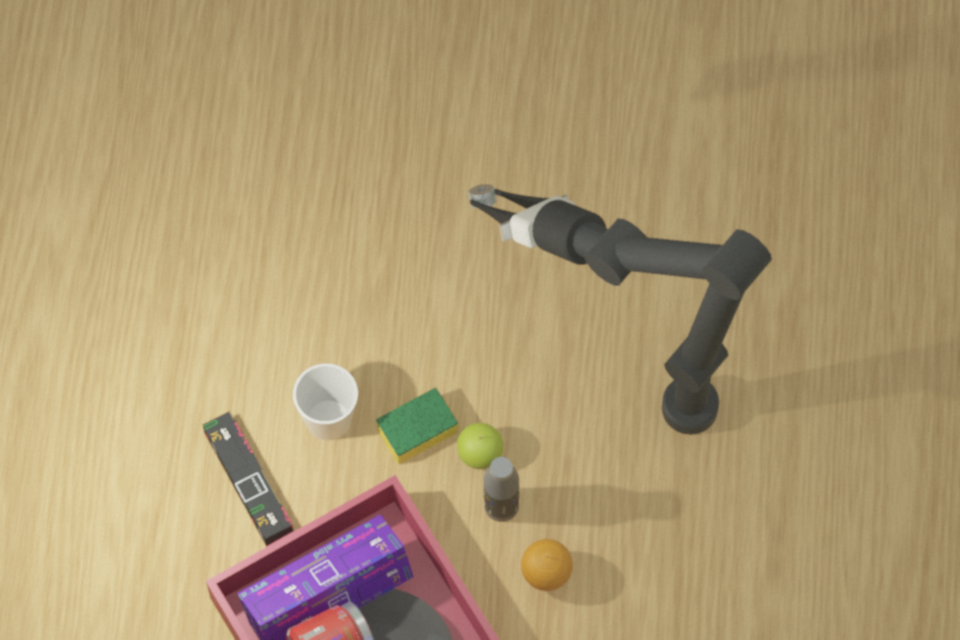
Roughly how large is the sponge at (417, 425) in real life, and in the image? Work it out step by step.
Real size ≈ 10.3 cm
Edge pixels: (385, 443), (449, 408)
Size in pixels = √((449 − 385)² + (443 − 408)²) = 73 px
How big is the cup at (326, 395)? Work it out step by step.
Real size ≈ 10.2 cm
Edge pixels: (312, 367), (344, 432)
Size in pixels = √((344 − 312)² + (432 − 367)²) = 72 px
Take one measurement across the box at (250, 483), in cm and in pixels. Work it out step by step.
Real size ≈ 19.9 cm
Edge pixels: (215, 418), (281, 538)
Size in pixels = √((281 − 215)² + (538 − 418)²) = 137 px
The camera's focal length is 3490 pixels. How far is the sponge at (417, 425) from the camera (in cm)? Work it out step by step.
Distance from the camera = focal length × real size / size in pixels = 3490 × 10.3 / 73 = 492.4 cm
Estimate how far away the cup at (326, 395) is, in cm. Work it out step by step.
Distance from the camera = focal length × real size / size in pixels = 3490 × 10.2 / 72 = 494.4 cm
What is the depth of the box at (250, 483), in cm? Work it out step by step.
Distance from the camera = focal length × real size / size in pixels = 3490 × 19.9 / 137 = 506.9 cm
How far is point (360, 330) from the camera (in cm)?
498.6
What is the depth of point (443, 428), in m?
4.886
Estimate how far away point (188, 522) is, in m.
4.874
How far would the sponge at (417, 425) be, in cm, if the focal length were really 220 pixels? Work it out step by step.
Distance from the camera = focal length × real size / size in pixels = 220 × 10.3 / 73 = 31.0 cm
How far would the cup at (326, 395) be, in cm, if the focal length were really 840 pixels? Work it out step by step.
Distance from the camera = focal length × real size / size in pixels = 840 × 10.2 / 72 = 119.0 cm
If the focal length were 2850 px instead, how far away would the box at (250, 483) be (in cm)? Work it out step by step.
Distance from the camera = focal length × real size / size in pixels = 2850 × 19.9 / 137 = 414.0 cm
